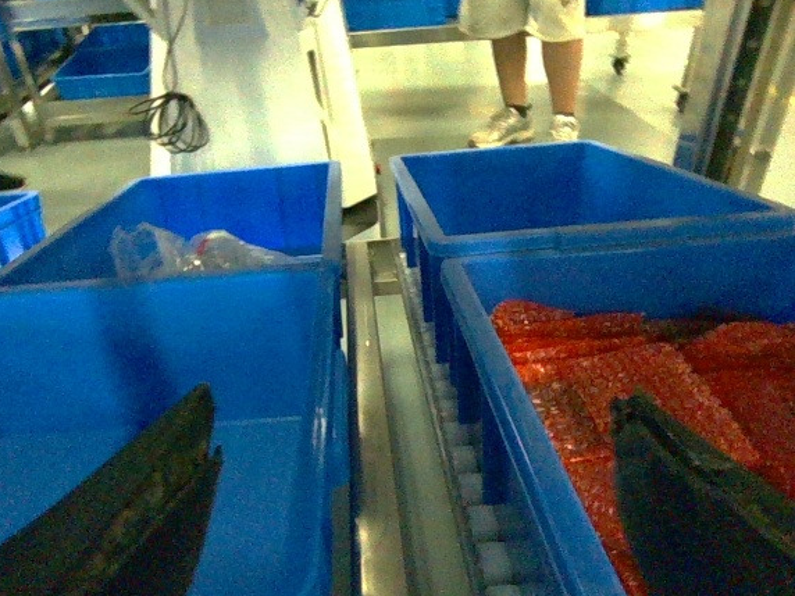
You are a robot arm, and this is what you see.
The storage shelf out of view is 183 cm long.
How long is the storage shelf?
The storage shelf is 183 cm long.
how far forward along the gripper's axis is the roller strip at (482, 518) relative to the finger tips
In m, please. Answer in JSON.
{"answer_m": 0.213}
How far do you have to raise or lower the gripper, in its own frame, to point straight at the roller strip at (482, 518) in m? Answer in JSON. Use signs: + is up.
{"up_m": -0.327}
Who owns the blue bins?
The photo can't show who owns the blue bins.
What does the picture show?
Two dark gripper fingers reach over blue bins, one holding red packages, with a metal rail and rollers between them and a person's legs in the background.
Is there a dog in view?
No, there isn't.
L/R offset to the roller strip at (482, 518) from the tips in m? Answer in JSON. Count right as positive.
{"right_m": 0.087}
